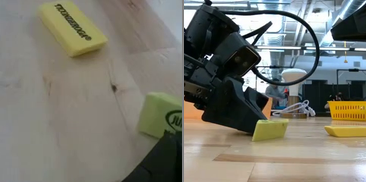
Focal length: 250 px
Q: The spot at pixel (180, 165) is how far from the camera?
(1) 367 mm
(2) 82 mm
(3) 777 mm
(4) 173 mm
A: (2)
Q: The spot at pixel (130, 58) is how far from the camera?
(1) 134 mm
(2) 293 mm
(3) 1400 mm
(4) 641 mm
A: (1)
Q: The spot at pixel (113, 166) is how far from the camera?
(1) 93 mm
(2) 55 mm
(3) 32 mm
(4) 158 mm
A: (1)
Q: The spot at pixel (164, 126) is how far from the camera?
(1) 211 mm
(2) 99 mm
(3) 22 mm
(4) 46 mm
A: (2)
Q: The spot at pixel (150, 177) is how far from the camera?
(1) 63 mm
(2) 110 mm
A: (1)
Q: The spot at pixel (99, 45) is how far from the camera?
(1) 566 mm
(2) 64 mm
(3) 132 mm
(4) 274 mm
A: (3)
